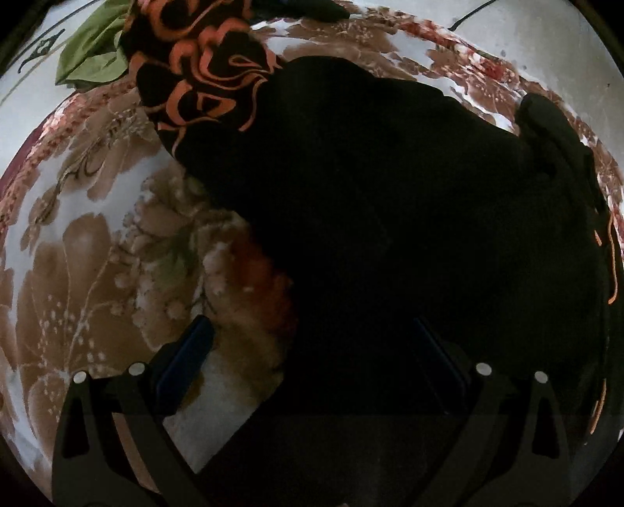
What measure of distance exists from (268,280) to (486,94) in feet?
1.438

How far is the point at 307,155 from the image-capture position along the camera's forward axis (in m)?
0.129

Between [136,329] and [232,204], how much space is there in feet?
0.278

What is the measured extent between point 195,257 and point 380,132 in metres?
0.138

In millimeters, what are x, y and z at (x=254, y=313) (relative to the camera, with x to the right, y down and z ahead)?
(-26, 28, 103)

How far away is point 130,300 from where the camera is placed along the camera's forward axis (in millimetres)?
99

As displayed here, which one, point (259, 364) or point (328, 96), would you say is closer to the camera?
point (259, 364)

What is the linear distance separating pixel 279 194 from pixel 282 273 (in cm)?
4.1

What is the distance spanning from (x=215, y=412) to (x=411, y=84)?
0.275 meters

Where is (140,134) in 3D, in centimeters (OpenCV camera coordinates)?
(-15.5, -10.6, 15.5)

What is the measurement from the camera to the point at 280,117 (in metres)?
0.143

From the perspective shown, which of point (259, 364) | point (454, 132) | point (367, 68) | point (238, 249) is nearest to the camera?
point (259, 364)

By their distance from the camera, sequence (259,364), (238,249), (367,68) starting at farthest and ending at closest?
(367,68)
(238,249)
(259,364)

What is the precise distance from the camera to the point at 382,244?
115mm

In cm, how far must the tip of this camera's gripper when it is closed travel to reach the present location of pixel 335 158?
9.2

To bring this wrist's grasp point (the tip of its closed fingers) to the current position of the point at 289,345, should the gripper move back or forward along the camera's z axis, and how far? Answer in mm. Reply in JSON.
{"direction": "back", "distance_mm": 28}

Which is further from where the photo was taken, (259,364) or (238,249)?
(238,249)

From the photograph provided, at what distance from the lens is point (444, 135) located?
5.68 inches

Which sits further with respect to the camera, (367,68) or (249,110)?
(367,68)

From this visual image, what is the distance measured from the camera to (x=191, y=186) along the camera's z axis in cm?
12.7

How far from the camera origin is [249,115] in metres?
0.153

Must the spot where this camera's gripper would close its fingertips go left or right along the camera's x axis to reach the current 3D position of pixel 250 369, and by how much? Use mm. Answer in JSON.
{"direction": "left", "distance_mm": 28}

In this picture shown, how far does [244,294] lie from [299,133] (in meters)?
0.100

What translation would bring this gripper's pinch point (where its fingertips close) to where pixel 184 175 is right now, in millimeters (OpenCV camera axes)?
(-83, -85, 2)

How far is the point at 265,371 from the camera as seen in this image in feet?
0.305

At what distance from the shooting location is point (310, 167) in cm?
12.6

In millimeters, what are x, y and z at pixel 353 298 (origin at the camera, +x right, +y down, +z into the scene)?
(19, 21, 108)
